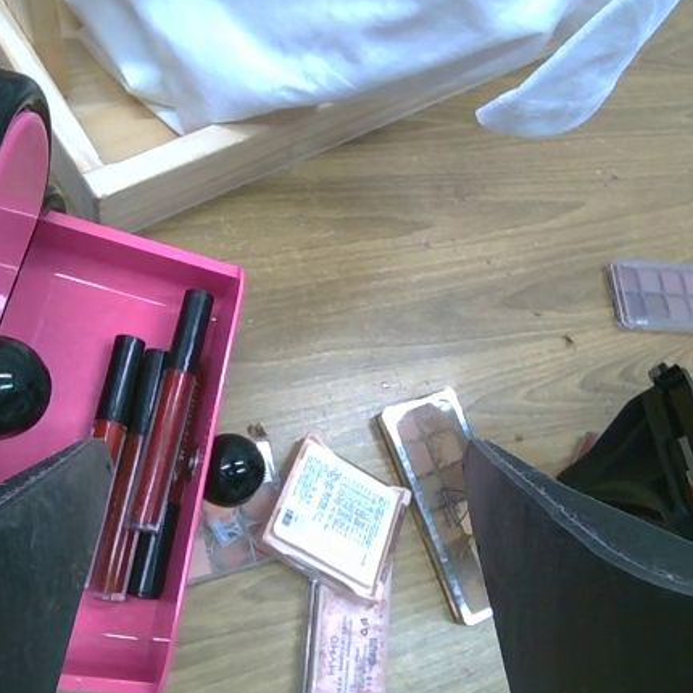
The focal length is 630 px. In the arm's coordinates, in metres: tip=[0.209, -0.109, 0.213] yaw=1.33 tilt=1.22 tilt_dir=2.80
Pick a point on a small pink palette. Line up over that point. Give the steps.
Small pink palette: pixel (656, 295)
Going straight down, the gripper lands at: (219, 514)
Offset right in the image: about 0.322 m
Offset up in the image: about 0.176 m
Image right, in the arm's axes = (cos(yaw), sin(yaw)) = (cos(1.33), sin(1.33)) = (0.238, 0.971)
Image up, in the arm's axes = (-sin(yaw), cos(yaw)) = (-0.971, 0.238)
Move = offset right * image right + offset up * image up = 0.322 * (0.238, 0.971) + 0.176 * (-0.971, 0.238) = (-0.094, 0.355) m
Goal = tip + move = (0.209, -0.109) + (-0.094, 0.355) = (0.115, 0.246) m
Distance to move = sqrt((-0.094)^2 + 0.355^2) = 0.367 m
Lined up already (within 0.02 m)? 0.367 >= 0.02, so no
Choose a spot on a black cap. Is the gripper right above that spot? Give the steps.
Black cap: pixel (126, 352)
Going straight down, the gripper lands at: (219, 514)
Offset right in the image: about -0.042 m
Offset up in the image: about 0.064 m
Image right, in the arm's axes = (cos(yaw), sin(yaw)) = (cos(1.33), sin(1.33)) = (0.238, 0.971)
Image up, in the arm's axes = (-sin(yaw), cos(yaw)) = (-0.971, 0.238)
Move = offset right * image right + offset up * image up = -0.042 * (0.238, 0.971) + 0.064 * (-0.971, 0.238) = (-0.072, -0.026) m
Goal = tip + move = (0.209, -0.109) + (-0.072, -0.026) = (0.137, -0.135) m
Distance to move = sqrt((-0.072)^2 + (-0.026)^2) = 0.077 m
Lined up (within 0.02 m)? 0.077 >= 0.02, so no
